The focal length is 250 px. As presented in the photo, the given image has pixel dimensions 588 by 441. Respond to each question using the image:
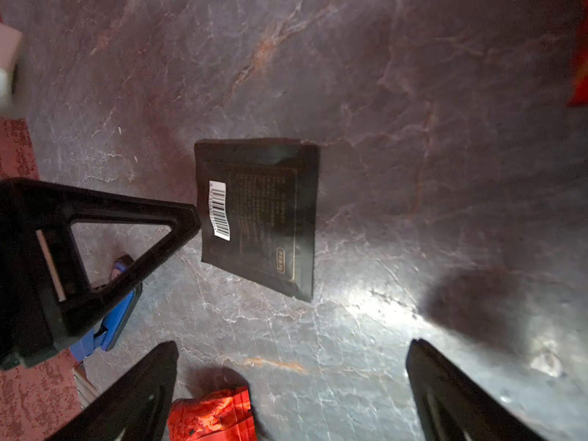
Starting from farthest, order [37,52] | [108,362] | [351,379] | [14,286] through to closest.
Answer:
[108,362], [37,52], [351,379], [14,286]

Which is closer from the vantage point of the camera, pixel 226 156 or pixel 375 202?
pixel 375 202

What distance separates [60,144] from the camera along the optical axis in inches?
10.81

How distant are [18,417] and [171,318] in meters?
0.41

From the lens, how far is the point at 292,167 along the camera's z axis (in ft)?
0.42

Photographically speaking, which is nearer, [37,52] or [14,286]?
[14,286]

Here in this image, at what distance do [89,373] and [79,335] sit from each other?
41.1 cm

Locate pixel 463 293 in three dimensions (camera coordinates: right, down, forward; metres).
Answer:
(0.068, 0.027, 0.101)

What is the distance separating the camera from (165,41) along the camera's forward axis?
0.515 ft

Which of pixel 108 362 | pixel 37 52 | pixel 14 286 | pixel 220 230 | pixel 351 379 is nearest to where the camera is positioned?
pixel 14 286

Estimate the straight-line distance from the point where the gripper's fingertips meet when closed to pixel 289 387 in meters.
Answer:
0.09

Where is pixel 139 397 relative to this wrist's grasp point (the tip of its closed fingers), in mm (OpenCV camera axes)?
(-45, 0, -23)

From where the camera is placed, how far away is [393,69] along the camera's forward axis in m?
0.10

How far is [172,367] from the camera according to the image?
9.5 cm

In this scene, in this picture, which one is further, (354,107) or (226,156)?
(226,156)

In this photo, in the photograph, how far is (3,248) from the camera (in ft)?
0.28

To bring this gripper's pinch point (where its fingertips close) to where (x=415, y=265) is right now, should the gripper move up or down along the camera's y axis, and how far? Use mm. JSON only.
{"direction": "up", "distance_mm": 31}

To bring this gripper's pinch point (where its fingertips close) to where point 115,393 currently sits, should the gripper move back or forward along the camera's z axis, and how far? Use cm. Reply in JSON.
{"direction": "back", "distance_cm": 2.9}

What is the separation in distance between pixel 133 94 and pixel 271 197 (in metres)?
0.14

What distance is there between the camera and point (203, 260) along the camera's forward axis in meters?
0.18

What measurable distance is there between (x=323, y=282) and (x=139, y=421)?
9.0 centimetres

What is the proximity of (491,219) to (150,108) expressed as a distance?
213 millimetres

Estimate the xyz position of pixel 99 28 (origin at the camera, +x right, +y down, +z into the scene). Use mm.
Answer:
(-156, -143, 192)

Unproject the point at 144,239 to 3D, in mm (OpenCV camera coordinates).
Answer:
(-134, 15, 219)

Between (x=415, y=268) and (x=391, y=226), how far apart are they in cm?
1.9

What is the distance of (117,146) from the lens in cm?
21.3

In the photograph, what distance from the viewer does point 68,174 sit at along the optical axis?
0.911ft
